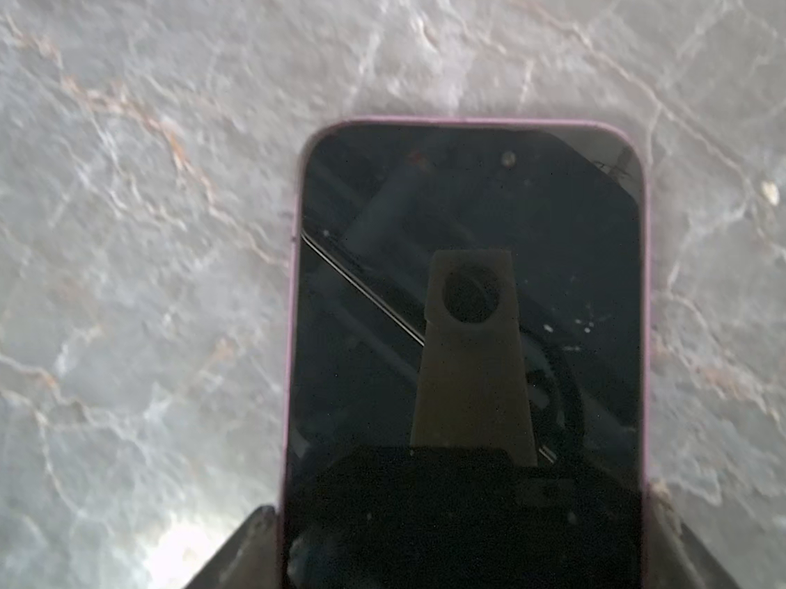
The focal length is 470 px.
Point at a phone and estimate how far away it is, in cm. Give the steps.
Location: (459, 562)
Opposite edges: (288, 408), (642, 413)
Span in the image = √((642 − 288)² + (413 − 408)²) = 354 px
Actual span ≈ 7.1 cm
Distance from the camera = focal length × actual span ÷ span in the image = 470 × 7.1 ÷ 354 = 9.4 cm
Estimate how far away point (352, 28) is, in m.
0.105
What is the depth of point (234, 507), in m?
0.099
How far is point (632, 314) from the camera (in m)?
0.097
